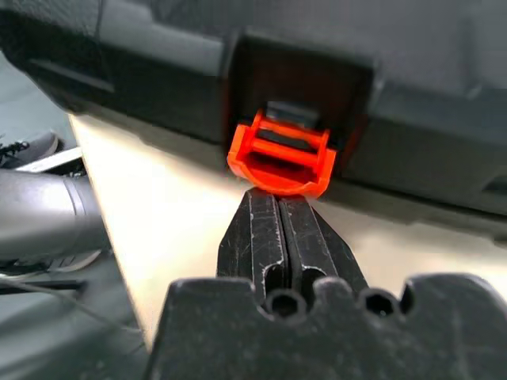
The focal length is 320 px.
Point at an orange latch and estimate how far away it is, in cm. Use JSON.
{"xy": [280, 154], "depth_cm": 9.2}
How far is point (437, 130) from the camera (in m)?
0.079
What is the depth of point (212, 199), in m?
0.133
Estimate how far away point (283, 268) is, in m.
0.063
